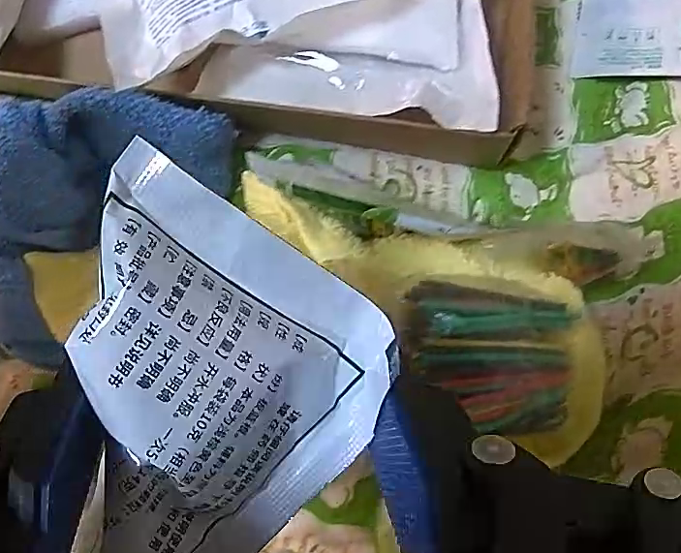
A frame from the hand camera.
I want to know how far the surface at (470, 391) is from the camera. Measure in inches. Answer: ~5.8 in.
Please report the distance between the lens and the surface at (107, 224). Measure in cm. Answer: ~9.3 cm.
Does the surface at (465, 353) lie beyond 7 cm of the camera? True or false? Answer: True.
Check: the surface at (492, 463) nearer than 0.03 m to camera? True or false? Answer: False.
